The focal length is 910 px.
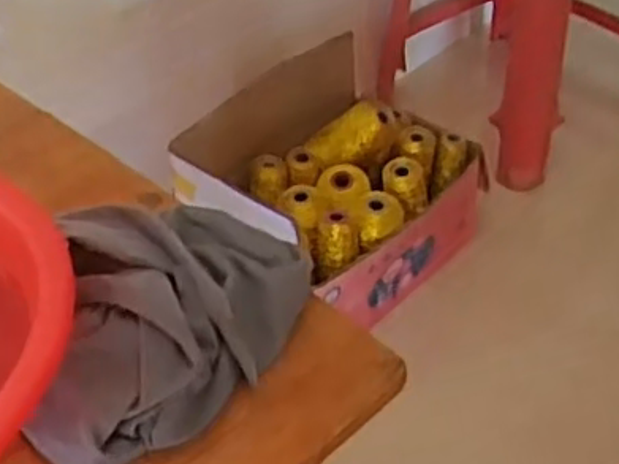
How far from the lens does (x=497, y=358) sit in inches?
50.27

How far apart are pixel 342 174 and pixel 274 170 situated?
89mm

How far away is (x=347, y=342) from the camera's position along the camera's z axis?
0.497m

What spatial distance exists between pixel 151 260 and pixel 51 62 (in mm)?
636

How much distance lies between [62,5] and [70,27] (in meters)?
0.028

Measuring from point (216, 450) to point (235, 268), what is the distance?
0.099 m

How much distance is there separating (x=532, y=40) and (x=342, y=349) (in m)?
0.920

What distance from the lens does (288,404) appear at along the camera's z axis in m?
0.474

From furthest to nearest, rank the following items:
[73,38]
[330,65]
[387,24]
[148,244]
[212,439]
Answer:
1. [387,24]
2. [330,65]
3. [73,38]
4. [148,244]
5. [212,439]

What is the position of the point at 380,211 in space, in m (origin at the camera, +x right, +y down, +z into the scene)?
(0.088, -0.026, 1.141)

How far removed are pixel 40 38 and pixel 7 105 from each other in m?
0.397

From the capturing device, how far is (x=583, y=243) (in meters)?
1.694

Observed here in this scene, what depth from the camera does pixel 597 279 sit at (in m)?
1.652

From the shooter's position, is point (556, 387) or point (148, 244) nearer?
point (148, 244)

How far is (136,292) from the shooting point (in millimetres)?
475

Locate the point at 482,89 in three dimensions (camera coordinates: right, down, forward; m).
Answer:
(0.331, -0.274, 1.769)

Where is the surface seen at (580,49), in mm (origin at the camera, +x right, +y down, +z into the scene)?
(486, -328, 1664)

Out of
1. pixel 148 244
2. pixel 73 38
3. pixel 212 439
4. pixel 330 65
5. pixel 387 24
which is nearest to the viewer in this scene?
pixel 212 439

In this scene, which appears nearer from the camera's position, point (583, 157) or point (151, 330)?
point (151, 330)

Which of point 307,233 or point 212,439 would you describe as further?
point 307,233

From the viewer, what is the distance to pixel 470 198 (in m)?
1.260

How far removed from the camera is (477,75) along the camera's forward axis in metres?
1.761

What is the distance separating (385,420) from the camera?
118.5 centimetres
